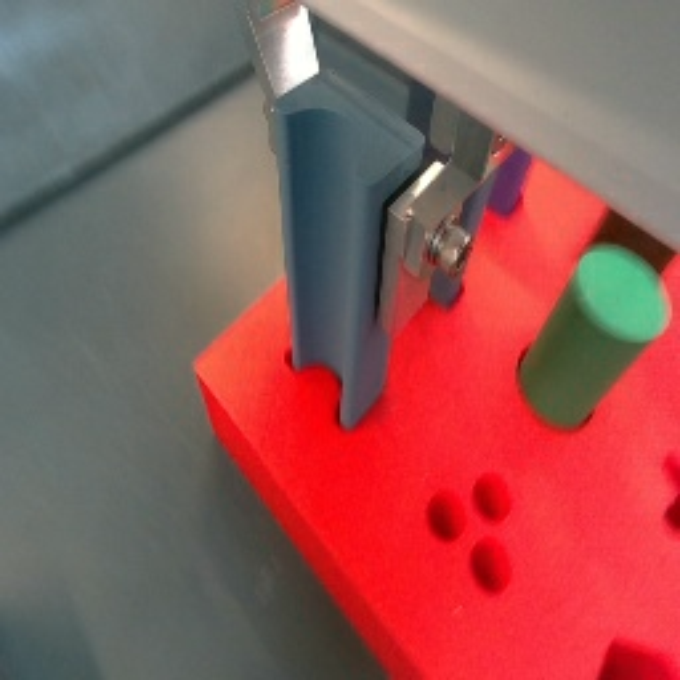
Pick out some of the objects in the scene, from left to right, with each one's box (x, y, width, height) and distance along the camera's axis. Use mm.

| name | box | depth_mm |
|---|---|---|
| red foam block | [197, 165, 483, 515] | 156 |
| green cylinder | [518, 244, 154, 184] | 145 |

